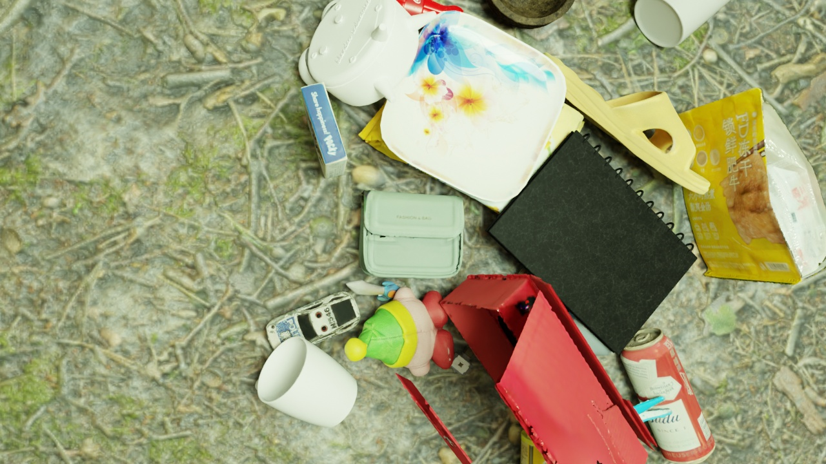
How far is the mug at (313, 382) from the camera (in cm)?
69.0
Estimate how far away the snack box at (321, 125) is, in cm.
65.9
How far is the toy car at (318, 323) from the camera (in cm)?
71.0
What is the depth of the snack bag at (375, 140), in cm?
72.7
